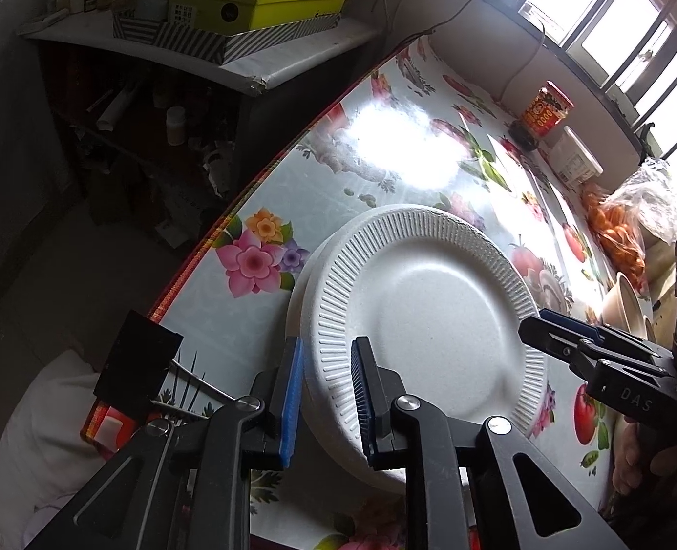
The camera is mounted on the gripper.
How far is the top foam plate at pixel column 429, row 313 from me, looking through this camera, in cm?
17.3 cm.
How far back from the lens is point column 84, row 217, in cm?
71.6 cm.
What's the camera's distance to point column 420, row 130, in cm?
29.9 cm.
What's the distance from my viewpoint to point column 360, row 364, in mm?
102 mm.
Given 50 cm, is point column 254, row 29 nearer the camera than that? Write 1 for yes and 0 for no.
1
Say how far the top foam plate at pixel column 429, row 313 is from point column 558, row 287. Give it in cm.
21.9 cm.
